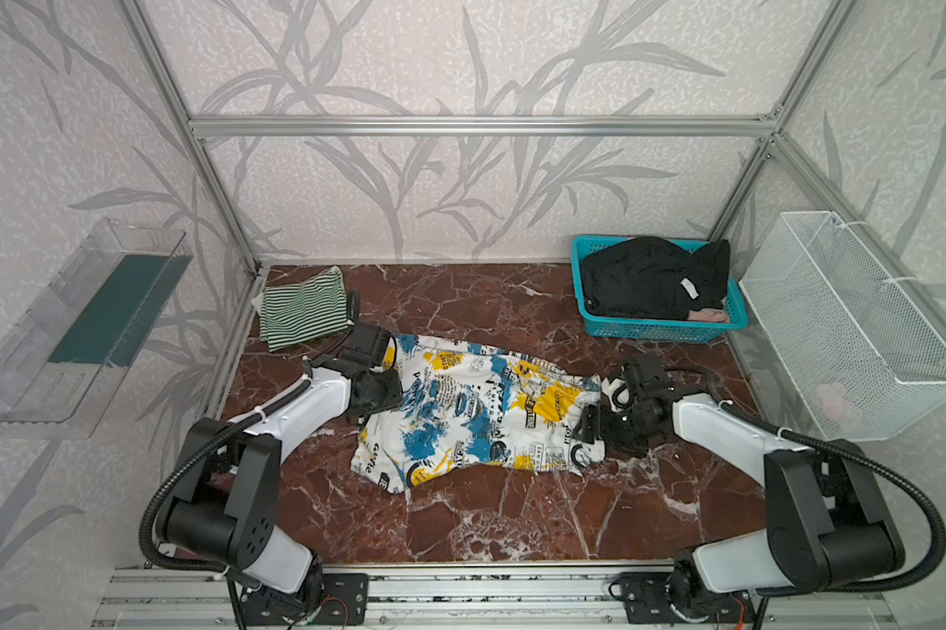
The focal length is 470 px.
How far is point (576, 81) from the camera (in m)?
0.927
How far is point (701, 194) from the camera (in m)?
1.134
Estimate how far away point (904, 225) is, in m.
0.725
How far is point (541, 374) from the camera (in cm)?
97.8
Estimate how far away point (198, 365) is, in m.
1.039
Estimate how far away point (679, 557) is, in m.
0.686
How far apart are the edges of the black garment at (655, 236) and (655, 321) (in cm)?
23.7
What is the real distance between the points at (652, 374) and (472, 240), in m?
0.621
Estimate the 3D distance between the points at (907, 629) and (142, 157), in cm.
149.3
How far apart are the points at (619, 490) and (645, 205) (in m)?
0.674
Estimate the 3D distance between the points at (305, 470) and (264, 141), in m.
0.687
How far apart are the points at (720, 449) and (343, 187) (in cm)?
91.2
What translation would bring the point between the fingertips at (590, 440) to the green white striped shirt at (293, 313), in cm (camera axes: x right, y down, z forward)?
-64.1, -24.1, 19.3
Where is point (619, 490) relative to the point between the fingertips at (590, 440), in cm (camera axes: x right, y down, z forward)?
4.2, 8.1, -4.2
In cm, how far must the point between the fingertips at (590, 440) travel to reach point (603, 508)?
12.1
